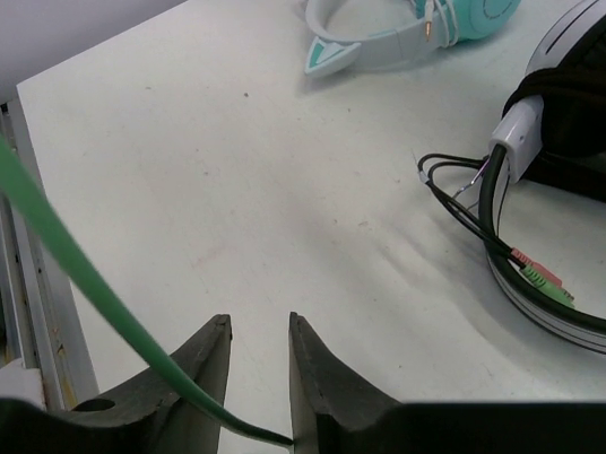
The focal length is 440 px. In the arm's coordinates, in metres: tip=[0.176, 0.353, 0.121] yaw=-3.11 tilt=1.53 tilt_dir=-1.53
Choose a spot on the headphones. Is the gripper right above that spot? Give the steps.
Headphones: at (446, 23)
Going straight down, the gripper lands at: (308, 430)
Offset right in the image ~ 0.128 m
Offset up in the image ~ 0.294 m
Image right, in the arm's axes = (cos(yaw), sin(yaw)) = (cos(-3.11), sin(-3.11)) = (-1.000, -0.032)
Image up, in the arm's axes = (-sin(yaw), cos(yaw)) = (0.032, -1.000)
Move = offset right * image right + offset up * image up = 0.128 * (-1.000, -0.032) + 0.294 * (0.032, -1.000) = (-0.119, -0.298) m
Goal = tip + move = (0.176, 0.353) + (-0.119, -0.298) = (0.057, 0.055) m
Distance to move = sqrt((-0.119)**2 + (-0.298)**2) = 0.321 m
Lined up (within 0.02 m)? 0.321 >= 0.02, so no
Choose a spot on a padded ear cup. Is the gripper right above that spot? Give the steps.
Padded ear cup: at (576, 130)
Going straight down, the gripper lands at: (308, 430)
Offset right in the image ~ 0.168 m
Offset up in the image ~ 0.143 m
Image right, in the arm's axes = (cos(yaw), sin(yaw)) = (cos(-3.11), sin(-3.11)) = (-1.000, -0.032)
Image up, in the arm's axes = (-sin(yaw), cos(yaw)) = (0.032, -1.000)
Move = offset right * image right + offset up * image up = 0.168 * (-1.000, -0.032) + 0.143 * (0.032, -1.000) = (-0.163, -0.148) m
Goal = tip + move = (0.176, 0.353) + (-0.163, -0.148) = (0.013, 0.205) m
Distance to move = sqrt((-0.163)**2 + (-0.148)**2) = 0.220 m
Lined up (within 0.02 m)? 0.220 >= 0.02, so no
